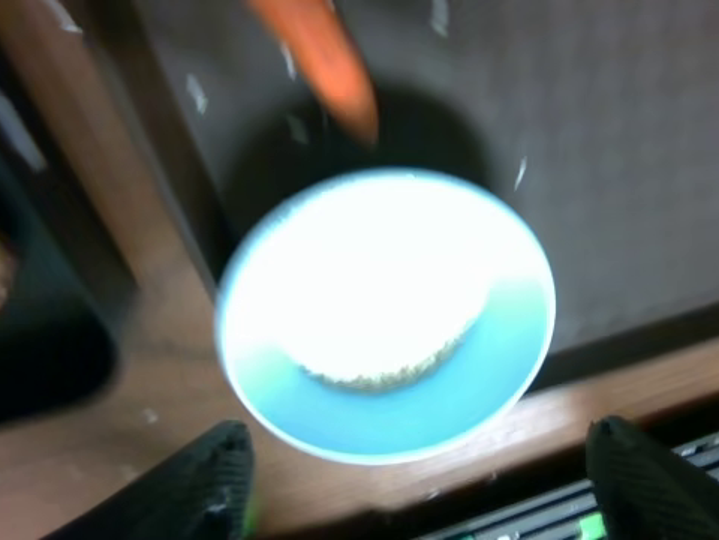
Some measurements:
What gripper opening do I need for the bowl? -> approximately 11.9 centimetres
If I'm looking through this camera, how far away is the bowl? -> approximately 21.1 centimetres
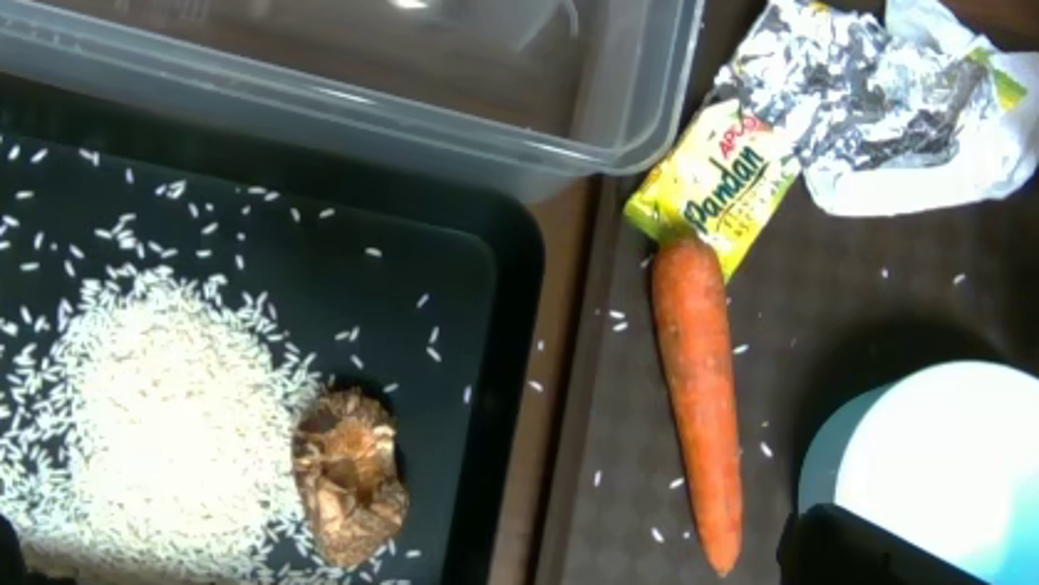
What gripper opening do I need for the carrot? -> approximately 2.3 centimetres
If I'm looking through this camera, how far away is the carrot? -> approximately 32.2 centimetres
